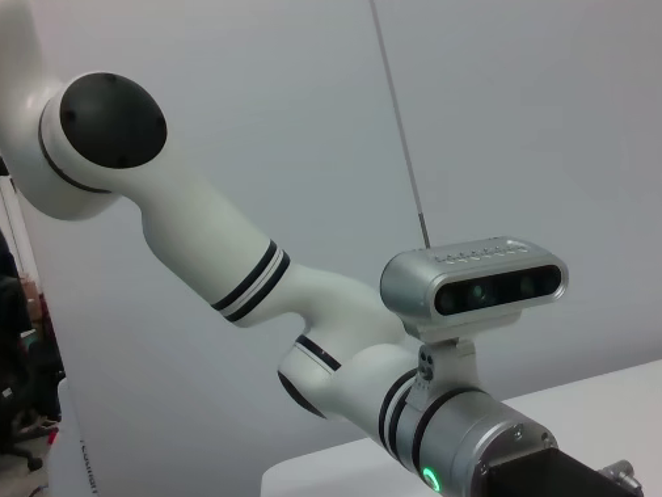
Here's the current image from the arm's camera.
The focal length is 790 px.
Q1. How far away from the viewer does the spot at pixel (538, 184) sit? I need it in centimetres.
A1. 91.4 centimetres

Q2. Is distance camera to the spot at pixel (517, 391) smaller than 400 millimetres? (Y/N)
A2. N

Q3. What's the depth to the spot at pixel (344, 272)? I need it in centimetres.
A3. 90.3 centimetres

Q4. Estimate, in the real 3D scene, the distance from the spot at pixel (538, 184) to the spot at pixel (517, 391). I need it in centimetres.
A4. 24.6 centimetres

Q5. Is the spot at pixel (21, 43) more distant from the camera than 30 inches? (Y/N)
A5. N

